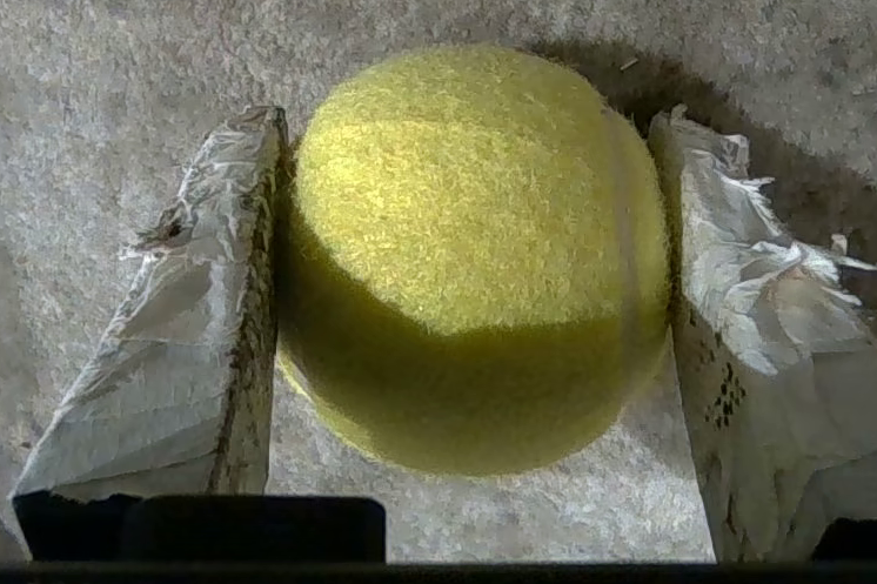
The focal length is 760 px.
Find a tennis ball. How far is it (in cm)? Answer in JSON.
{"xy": [472, 259], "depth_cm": 9.8}
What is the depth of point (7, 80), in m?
0.208
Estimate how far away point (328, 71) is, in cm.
15.7
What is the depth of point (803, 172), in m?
0.121
